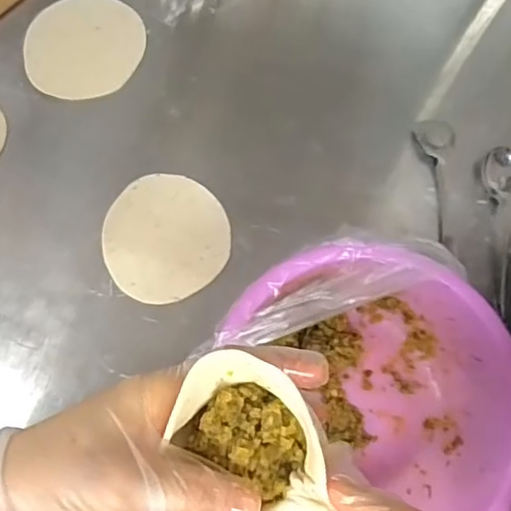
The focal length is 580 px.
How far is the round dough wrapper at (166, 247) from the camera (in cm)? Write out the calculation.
Edge pixels: (166, 173), (166, 304)
Actual size ≈ 14.1 cm
Apparent size = 304 − 173 = 131 px
Depth = focal length × actual size ÷ apparent size = 580 × 14.1 ÷ 131 = 62.4 cm
